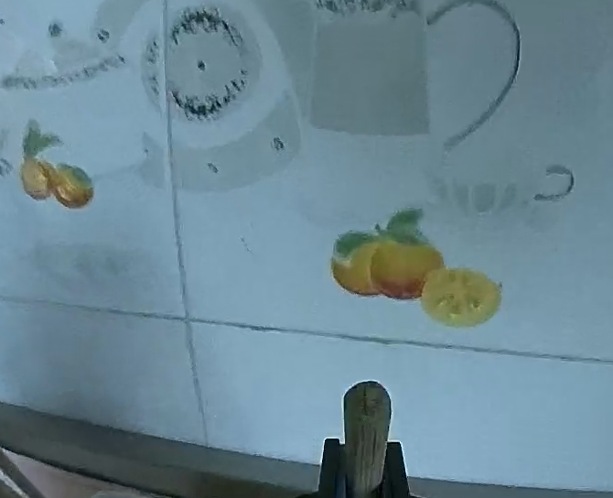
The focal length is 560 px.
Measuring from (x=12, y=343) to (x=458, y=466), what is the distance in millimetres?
373

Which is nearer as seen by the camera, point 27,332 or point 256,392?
point 256,392

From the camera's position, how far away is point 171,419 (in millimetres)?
410

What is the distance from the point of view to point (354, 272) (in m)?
0.330

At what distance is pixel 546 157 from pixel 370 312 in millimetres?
138

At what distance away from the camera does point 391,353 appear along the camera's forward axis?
343mm

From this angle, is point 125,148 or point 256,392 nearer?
point 125,148

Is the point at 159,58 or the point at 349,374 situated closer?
the point at 159,58

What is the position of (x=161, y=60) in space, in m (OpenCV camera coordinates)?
(-0.086, -0.112, 0.314)

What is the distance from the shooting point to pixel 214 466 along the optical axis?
39.5 centimetres

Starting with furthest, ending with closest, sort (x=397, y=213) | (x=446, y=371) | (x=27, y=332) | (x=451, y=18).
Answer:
1. (x=27, y=332)
2. (x=446, y=371)
3. (x=397, y=213)
4. (x=451, y=18)

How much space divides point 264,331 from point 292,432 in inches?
3.21

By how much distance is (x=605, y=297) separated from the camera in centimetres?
29.4

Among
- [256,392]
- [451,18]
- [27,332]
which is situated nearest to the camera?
[451,18]

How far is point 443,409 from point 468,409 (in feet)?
0.055

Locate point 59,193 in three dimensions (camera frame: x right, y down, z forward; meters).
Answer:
(-0.170, -0.042, 0.363)

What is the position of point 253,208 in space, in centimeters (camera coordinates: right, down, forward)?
(-3.1, -2.4, 33.2)

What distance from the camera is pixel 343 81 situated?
293 mm

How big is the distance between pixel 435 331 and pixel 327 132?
0.440ft

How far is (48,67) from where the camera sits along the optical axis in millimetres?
332

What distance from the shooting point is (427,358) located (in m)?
0.338

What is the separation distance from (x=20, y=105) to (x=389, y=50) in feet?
0.816

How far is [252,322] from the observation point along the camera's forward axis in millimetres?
360
